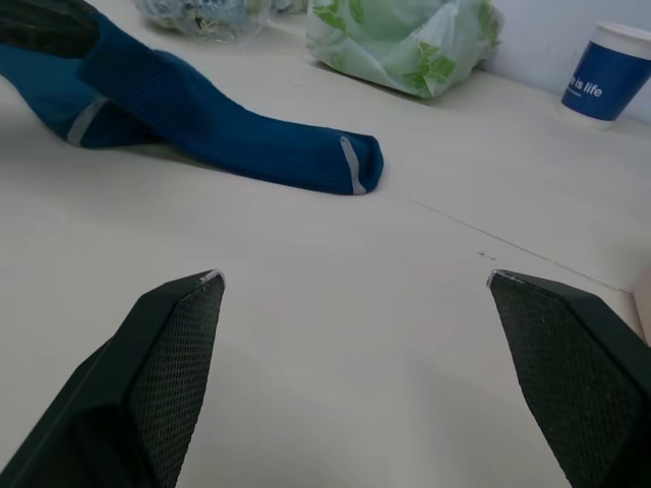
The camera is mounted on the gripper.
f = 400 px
> Find the real distance, not the image one, between the spot at pixel column 492, row 255 and the green bag at column 408, row 42.
250 mm
> the depth at the green bag at column 408, row 42?
371 mm
> So how far away from us is the spot at pixel column 394, row 194 in this picture?
246 mm
> Which of the spot at pixel column 392, row 386 and the spot at pixel column 163, row 139 is the camera farther from?
The spot at pixel column 163, row 139
> How distant is the spot at pixel column 446, row 223 from the spot at pixel column 222, row 113?
155 mm
> Estimate the camera's range to the spot at pixel column 446, row 223.
232 mm
